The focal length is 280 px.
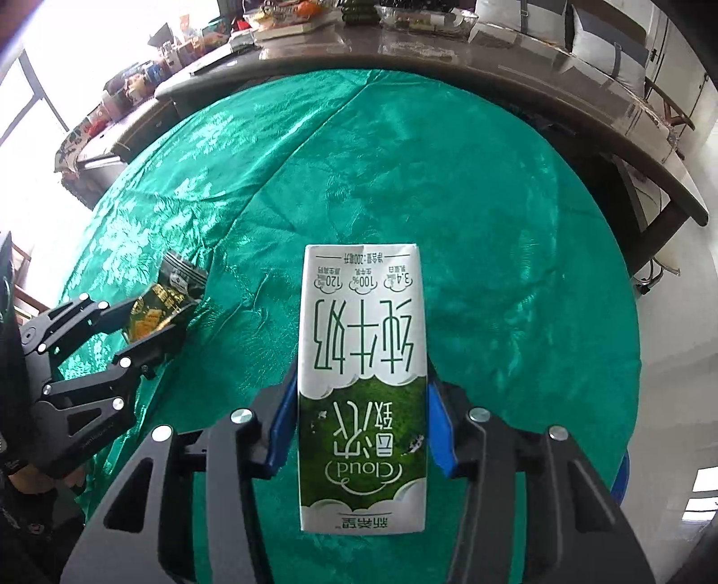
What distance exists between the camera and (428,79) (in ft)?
0.944

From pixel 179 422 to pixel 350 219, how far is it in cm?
19.0

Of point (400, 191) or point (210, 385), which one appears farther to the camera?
point (400, 191)

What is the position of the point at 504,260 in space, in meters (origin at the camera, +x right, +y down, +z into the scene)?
(0.105, -0.027, 0.177)

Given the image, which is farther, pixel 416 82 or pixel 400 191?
pixel 416 82

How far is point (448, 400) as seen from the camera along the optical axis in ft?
0.277

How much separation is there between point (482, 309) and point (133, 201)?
39.1 cm

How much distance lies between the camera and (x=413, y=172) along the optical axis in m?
0.216

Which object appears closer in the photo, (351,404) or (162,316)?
(351,404)

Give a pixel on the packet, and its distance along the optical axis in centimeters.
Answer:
[165,301], 15.0 centimeters

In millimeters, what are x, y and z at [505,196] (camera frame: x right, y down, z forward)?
(126, -86, 201)

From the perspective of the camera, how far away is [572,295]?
0.161 metres

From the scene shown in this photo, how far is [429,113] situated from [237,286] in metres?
0.273

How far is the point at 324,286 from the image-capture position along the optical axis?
0.355 ft

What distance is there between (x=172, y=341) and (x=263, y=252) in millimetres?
91

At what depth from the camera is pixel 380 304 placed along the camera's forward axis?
0.344 feet

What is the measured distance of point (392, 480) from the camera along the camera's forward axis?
0.082 m

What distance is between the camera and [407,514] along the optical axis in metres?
0.077
